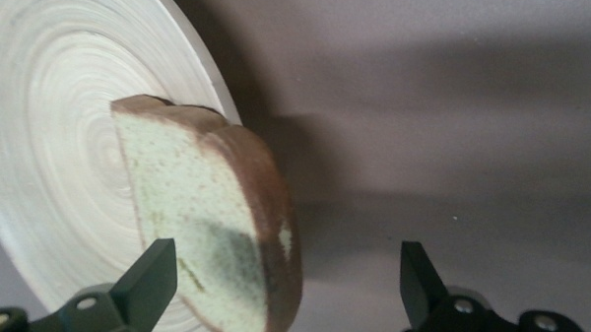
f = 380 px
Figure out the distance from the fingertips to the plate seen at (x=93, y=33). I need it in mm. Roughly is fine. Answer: 185 mm
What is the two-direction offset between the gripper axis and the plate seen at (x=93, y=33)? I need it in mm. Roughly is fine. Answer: Left 129 mm and up 101 mm
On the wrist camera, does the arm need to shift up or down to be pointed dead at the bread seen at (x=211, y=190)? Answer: Up
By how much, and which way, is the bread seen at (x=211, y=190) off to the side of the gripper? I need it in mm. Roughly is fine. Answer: Left 35 mm
